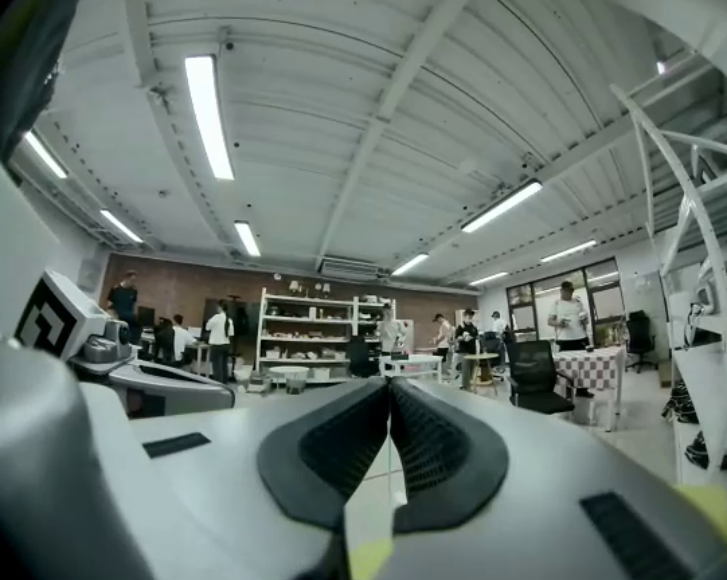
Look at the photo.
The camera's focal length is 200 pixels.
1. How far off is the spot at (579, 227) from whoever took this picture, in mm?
~2353 mm
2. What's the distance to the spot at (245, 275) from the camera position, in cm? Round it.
~437 cm
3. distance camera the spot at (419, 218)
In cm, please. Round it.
~299 cm
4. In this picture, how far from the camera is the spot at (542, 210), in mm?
~2304 mm
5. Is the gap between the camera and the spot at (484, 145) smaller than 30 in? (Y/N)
N
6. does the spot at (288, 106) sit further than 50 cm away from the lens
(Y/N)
Y
